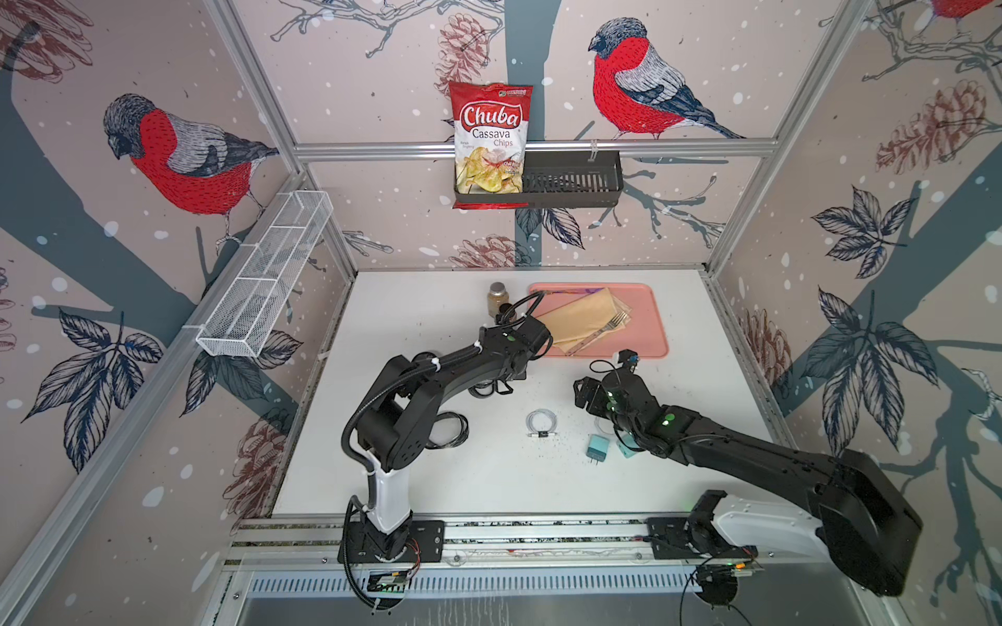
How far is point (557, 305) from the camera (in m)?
1.120
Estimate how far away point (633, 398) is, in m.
0.629
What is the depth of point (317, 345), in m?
1.091
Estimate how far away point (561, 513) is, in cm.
79.2
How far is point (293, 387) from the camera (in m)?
0.967
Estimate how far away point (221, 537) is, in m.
0.751
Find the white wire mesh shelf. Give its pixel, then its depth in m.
(238, 326), 0.701 m
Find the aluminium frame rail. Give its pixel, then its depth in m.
(304, 151), 0.931 m
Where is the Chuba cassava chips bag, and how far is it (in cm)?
(490, 130), 83.9 cm
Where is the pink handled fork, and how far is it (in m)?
(621, 317), 1.076 m
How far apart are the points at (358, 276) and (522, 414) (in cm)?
70.6
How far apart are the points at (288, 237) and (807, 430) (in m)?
1.285
